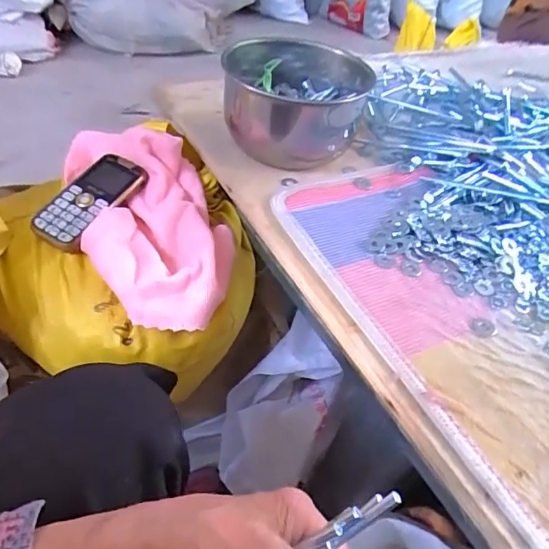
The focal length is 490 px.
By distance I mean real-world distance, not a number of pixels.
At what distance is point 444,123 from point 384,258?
0.896 ft

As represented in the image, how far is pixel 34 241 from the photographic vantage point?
1.618 ft

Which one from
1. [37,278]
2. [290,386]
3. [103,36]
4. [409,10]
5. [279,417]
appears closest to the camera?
[37,278]

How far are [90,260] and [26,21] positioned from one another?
56.21 inches

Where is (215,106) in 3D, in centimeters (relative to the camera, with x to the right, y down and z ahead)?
(-7.5, -21.2, 62.0)

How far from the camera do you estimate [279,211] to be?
18.99 inches

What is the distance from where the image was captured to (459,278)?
1.483 feet

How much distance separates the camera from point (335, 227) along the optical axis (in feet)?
1.557

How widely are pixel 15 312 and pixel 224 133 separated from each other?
1.073ft

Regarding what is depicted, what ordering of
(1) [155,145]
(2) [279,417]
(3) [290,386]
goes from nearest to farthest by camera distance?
1. (1) [155,145]
2. (2) [279,417]
3. (3) [290,386]

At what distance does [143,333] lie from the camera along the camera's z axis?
0.477m

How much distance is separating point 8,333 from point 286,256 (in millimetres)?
302

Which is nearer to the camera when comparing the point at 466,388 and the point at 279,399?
the point at 466,388

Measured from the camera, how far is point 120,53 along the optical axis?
1840 millimetres

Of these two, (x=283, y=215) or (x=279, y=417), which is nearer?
(x=283, y=215)

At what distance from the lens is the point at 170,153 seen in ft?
1.771

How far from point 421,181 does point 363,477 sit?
36.0 centimetres

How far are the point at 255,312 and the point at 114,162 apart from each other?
252mm

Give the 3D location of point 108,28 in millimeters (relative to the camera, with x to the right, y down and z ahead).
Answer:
(-579, -860, 1711)

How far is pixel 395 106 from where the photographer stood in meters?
0.714

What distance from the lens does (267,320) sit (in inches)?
24.97

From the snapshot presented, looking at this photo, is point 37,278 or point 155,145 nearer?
point 37,278

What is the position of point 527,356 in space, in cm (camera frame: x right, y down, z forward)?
(20.3, 6.5, 39.3)
